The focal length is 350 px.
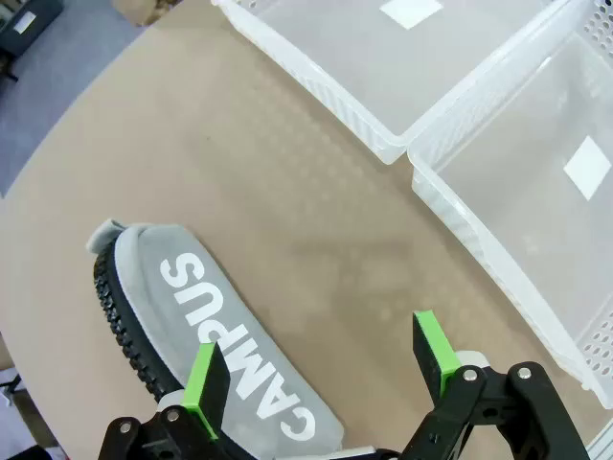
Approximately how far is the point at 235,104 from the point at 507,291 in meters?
0.256

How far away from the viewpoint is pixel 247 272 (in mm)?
252

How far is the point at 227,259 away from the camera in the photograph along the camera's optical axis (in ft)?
0.839

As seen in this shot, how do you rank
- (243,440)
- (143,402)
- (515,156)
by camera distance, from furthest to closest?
1. (143,402)
2. (515,156)
3. (243,440)

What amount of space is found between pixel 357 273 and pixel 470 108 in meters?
0.136

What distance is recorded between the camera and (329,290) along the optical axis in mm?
243

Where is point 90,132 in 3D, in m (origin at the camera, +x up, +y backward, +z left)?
(0.103, -0.290, 0.218)

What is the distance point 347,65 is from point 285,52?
87 millimetres

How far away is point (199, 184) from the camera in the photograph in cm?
26.6

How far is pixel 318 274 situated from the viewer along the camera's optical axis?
0.805 ft

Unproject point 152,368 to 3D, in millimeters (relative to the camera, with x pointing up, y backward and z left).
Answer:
(-67, -155, 79)

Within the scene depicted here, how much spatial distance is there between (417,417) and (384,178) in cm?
17.8

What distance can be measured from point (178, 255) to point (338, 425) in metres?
0.165

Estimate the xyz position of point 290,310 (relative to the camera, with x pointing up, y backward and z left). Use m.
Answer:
(-0.054, -0.245, 0.013)

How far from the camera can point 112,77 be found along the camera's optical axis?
0.967 ft

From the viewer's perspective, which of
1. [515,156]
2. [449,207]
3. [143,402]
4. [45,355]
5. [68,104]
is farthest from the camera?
[68,104]

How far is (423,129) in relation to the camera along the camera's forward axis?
172 mm

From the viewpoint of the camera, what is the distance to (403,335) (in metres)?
0.232

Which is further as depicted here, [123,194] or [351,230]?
[123,194]

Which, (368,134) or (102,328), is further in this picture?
(102,328)

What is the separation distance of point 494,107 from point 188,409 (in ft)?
0.909

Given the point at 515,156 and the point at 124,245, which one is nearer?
the point at 124,245

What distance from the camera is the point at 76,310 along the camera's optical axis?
271 mm
